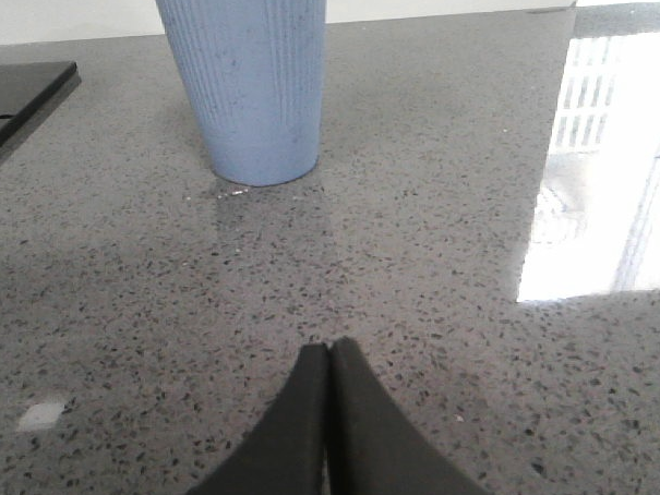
**Camera distance of the surface at <459, 225>? Use a full sentence.**
The estimated depth of the surface at <459, 225> from the camera is 0.238 metres.

**Work out how far the surface at <287, 352> is from the camera's viewpoint. Use a full sentence.**
The surface at <287, 352> sits 0.181 metres from the camera.

**i need the depth for the surface at <39, 257>
Use a full sentence.**
The surface at <39, 257> lies at roughly 0.229 metres from the camera.

**camera to the surface at <142, 43> longer than camera to the surface at <206, 59>?**
yes

**The surface at <247, 52> is how far from the camera? Use a full sentence.**
The surface at <247, 52> lies at roughly 0.222 metres from the camera.

